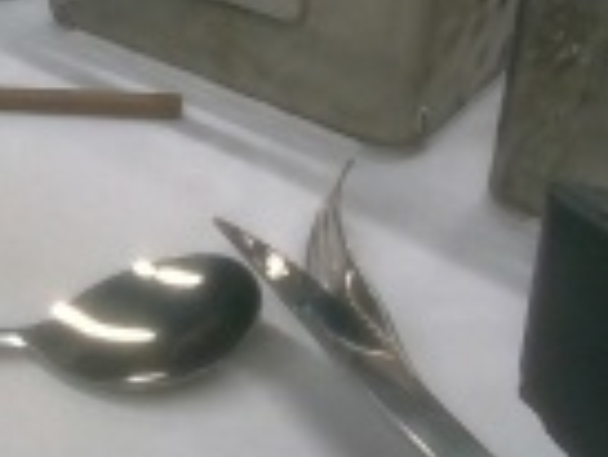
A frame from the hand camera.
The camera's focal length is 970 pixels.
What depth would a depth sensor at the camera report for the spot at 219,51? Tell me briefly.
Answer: Estimated at 11.6 inches.
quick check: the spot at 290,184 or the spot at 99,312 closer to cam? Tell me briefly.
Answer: Going with the spot at 99,312.
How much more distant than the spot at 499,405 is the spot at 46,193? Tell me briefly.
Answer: The spot at 46,193 sits 2.0 inches further back.
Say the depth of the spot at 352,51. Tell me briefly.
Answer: The spot at 352,51 sits about 10.4 inches away.
